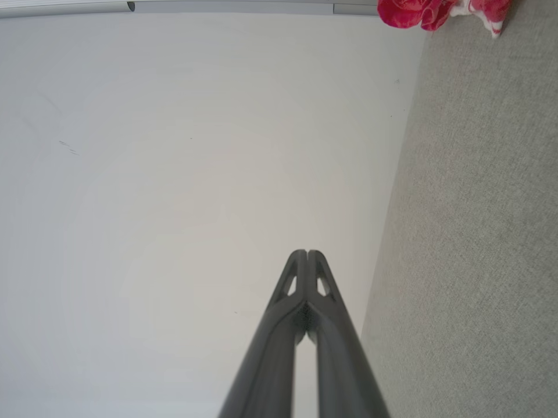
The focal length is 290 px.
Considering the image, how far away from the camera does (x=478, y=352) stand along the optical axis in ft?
0.586

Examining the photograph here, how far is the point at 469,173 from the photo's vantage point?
0.192 metres

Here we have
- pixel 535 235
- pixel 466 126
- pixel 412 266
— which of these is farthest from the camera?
pixel 412 266

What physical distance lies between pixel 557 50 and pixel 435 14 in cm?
11.0

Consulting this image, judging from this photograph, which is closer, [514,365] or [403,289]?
[514,365]

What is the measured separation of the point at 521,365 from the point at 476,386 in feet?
0.170

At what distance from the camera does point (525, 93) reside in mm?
142

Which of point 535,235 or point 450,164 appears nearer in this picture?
point 535,235

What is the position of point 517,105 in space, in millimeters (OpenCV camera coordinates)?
(136, -59, 148)

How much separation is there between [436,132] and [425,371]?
224mm

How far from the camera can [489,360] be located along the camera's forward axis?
168 mm

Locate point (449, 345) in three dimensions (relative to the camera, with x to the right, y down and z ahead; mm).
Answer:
(136, 110, 213)

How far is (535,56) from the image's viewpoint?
0.442 feet

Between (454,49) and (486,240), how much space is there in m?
0.156

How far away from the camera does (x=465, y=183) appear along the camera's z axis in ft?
0.648

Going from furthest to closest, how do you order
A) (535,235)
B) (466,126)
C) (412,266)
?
(412,266) → (466,126) → (535,235)

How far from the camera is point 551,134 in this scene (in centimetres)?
12.6

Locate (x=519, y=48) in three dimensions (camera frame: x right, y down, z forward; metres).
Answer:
(0.137, -0.092, 0.145)

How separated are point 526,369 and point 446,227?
11.1 cm

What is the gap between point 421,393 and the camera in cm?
26.5

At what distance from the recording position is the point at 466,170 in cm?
19.6

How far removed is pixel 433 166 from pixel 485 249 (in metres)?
0.099

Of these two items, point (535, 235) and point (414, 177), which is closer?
point (535, 235)
